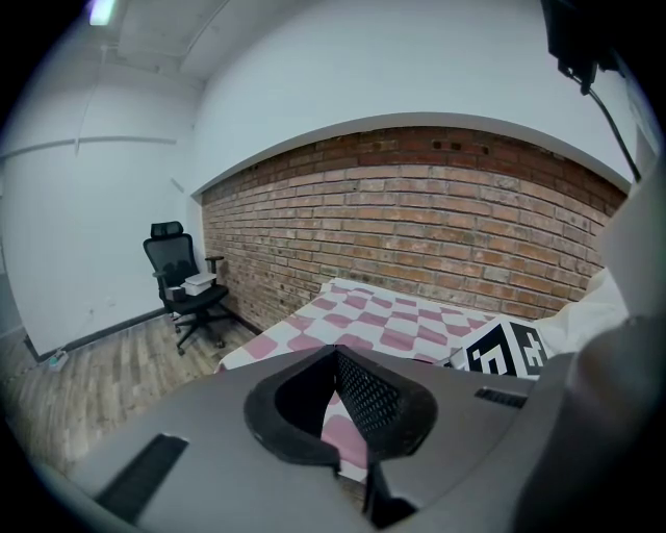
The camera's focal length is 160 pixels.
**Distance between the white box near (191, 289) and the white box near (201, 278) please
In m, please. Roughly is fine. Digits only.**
0.16

